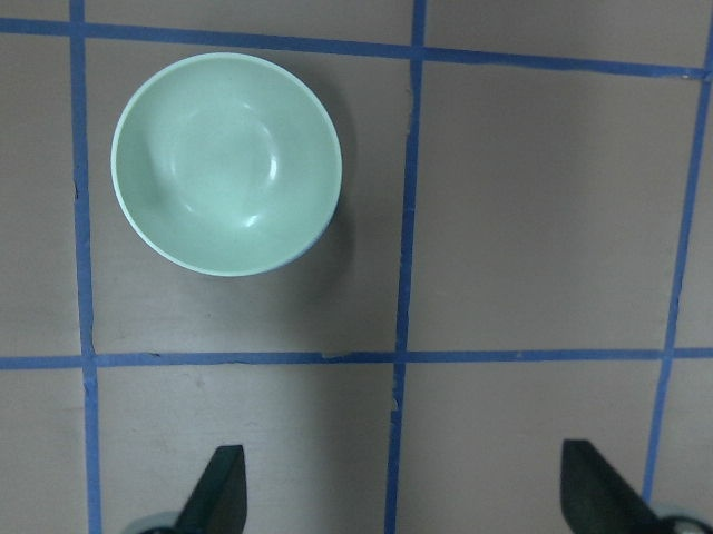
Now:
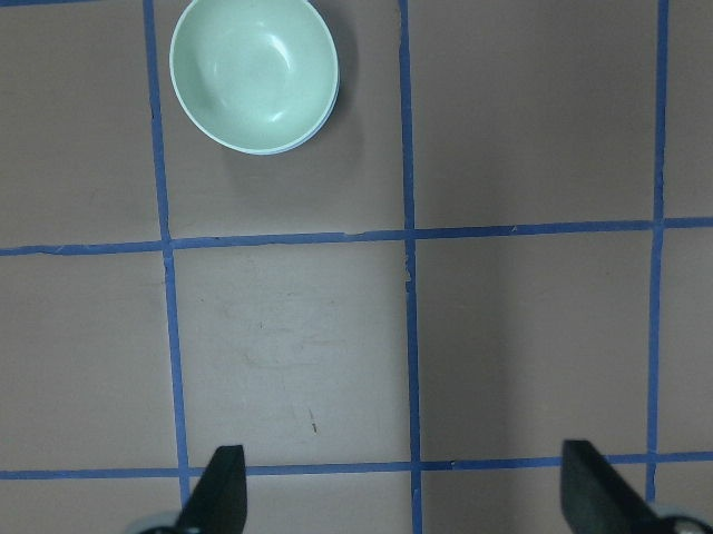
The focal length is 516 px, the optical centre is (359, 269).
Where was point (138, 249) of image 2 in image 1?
[49, 365]
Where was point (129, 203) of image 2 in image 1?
[38, 305]
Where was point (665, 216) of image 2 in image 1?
[675, 346]
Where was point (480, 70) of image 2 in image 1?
[497, 172]
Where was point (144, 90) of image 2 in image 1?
[64, 160]
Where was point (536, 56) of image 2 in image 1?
[560, 161]
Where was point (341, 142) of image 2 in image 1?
[325, 245]
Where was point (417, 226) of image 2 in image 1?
[409, 348]
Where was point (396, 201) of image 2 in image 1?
[386, 319]
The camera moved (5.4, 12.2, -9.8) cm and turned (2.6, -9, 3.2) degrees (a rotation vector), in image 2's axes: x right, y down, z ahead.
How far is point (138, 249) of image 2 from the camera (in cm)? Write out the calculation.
Match in image 1: (49, 365)
Lens distortion: small
Without the rotation = (49, 365) rotated by (-2.6, 9, -3.2) degrees = (154, 395)
Disparity in y = 395 - 249 = 146 px
Pixels from centre = 395 - 269 = 126 px
Depth = (focal length * move down - pixels from centre * move ahead) / disparity = (516 * 12.2 - 126 * (-9.8)) / 146 = (6295.2 - (-1234.8)) / 146 = 7530 / 146 = 51.6 cm
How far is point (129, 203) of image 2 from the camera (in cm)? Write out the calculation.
Match in image 1: (38, 305)
Lens distortion: small
Without the rotation = (38, 305) rotated by (-2.6, 9, -3.2) degrees = (143, 339)
Disparity in y = 339 - 203 = 136 px
Pixels from centre = 339 - 269 = 70 px
Depth = (focal length * move down - pixels from centre * move ahead) / disparity = (516 * 12.2 - 70 * (-9.8)) / 136 = (6295.2 - (-686)) / 136 = 6981.2 / 136 = 51.3 cm
